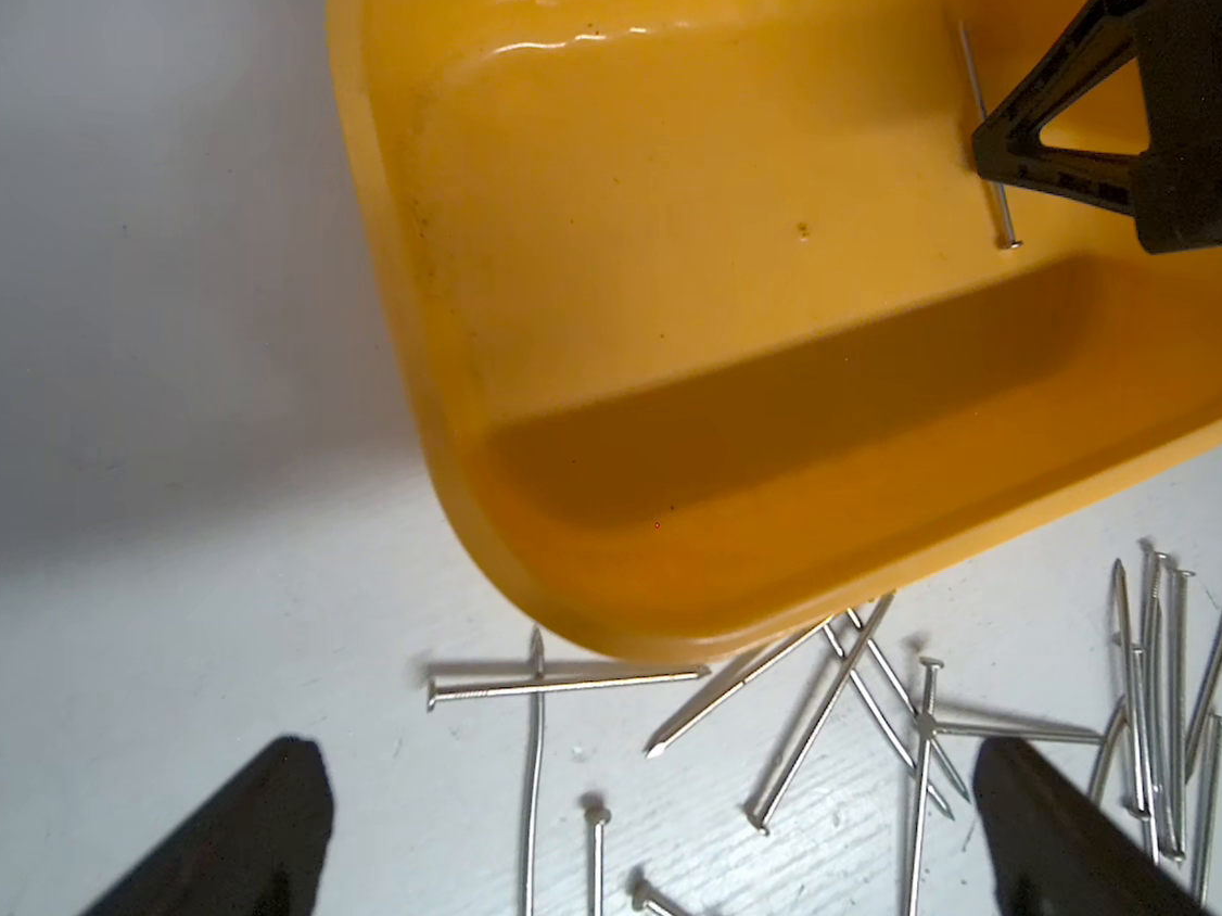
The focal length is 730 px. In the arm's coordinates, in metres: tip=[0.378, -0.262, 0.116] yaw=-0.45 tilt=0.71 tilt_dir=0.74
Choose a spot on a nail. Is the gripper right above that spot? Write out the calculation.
Nail: pixel (774, 791)
Going straight down, the gripper lands at: (540, 635)
Offset right in the image ≈ 0.064 m
Offset up in the image ≈ -0.041 m
Image right, in the arm's axes = (cos(yaw), sin(yaw)) = (cos(-0.45), sin(-0.45)) = (0.900, -0.435)
Image up, in the arm's axes = (-sin(yaw), cos(yaw)) = (0.435, 0.900)
Move = offset right × image right + offset up × image up = 0.064 × (0.900, -0.435) + (-0.041) × (0.435, 0.900) = (0.040, -0.065) m
Target = tip + move = (0.378, -0.262) + (0.040, -0.065) = (0.418, -0.327) m
Distance to move = √(0.040² + (-0.065)²) = 0.076 m
Lined up (within 0.02 m)? 0.076 ≥ 0.02, so no
